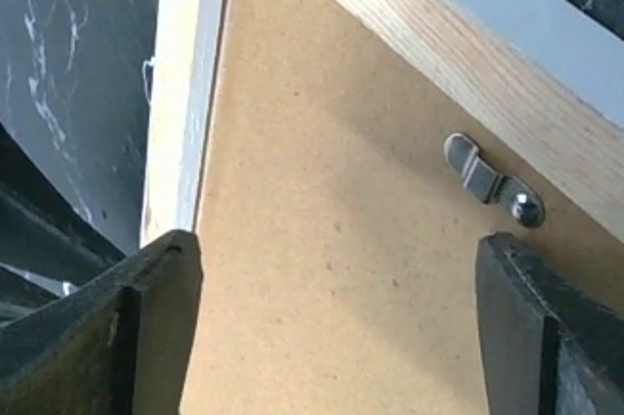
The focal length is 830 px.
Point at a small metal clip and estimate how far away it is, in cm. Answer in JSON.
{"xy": [496, 188], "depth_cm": 14.9}
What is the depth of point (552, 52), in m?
0.13
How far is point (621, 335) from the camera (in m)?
0.09
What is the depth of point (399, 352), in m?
0.19
